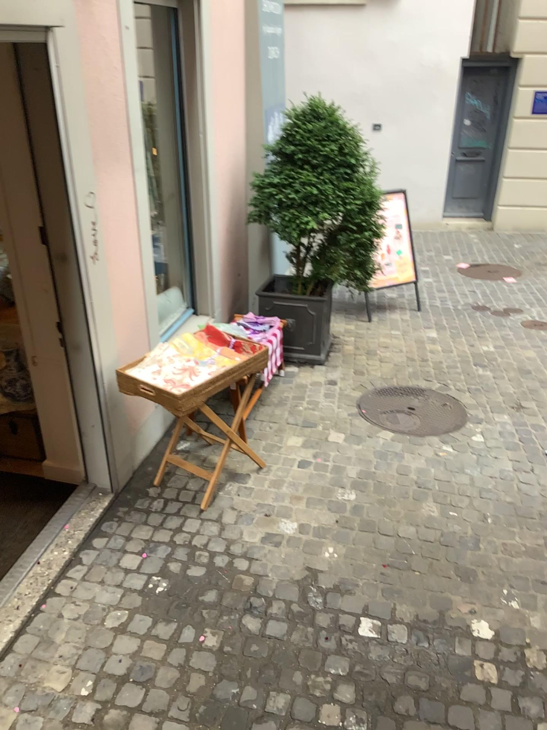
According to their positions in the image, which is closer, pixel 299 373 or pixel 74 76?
pixel 74 76

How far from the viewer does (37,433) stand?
11.5 feet

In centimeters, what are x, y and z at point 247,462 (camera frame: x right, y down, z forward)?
(-14, 60, 349)

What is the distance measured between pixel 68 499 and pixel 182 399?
946 mm

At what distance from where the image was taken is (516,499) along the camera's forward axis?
10.7ft

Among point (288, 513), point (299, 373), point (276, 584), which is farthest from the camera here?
point (299, 373)

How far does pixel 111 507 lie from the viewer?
10.4 feet

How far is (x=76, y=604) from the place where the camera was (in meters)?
2.60

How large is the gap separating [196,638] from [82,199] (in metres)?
1.88

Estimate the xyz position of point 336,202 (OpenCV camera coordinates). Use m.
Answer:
(0.44, -1.08, 4.24)

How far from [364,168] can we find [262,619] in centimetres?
320

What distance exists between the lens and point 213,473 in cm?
319

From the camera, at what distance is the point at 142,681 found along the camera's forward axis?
2285mm

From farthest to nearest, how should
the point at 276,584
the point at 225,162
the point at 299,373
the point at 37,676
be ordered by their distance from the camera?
the point at 299,373 → the point at 225,162 → the point at 276,584 → the point at 37,676

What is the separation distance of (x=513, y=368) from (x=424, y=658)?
304 centimetres

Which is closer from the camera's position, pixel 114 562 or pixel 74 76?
pixel 74 76

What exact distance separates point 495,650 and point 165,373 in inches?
73.7

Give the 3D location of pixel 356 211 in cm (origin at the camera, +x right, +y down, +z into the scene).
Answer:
(61, -106, 441)

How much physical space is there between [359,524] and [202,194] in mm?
2349

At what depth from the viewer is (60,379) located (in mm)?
3199

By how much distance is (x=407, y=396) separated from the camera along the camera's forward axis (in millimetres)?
4355

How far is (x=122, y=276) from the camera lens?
2928 millimetres
